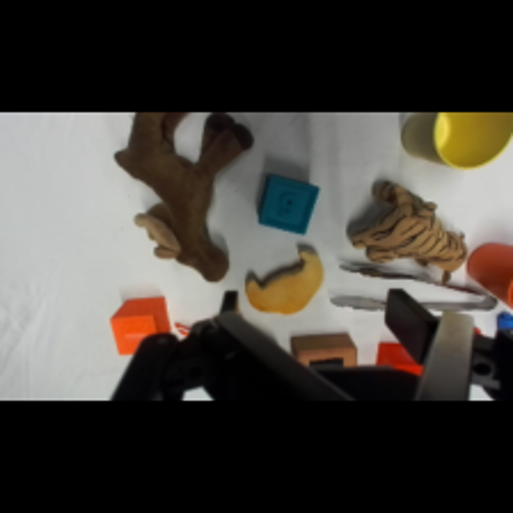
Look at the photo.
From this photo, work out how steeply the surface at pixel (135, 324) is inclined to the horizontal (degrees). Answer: 2 deg.
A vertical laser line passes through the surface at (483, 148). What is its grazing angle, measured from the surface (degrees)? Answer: 13 deg.
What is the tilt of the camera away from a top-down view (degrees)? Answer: 17 deg.
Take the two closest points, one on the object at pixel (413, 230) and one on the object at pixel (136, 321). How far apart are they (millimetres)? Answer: 264 mm.
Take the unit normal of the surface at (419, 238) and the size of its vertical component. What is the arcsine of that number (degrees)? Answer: 79 deg.
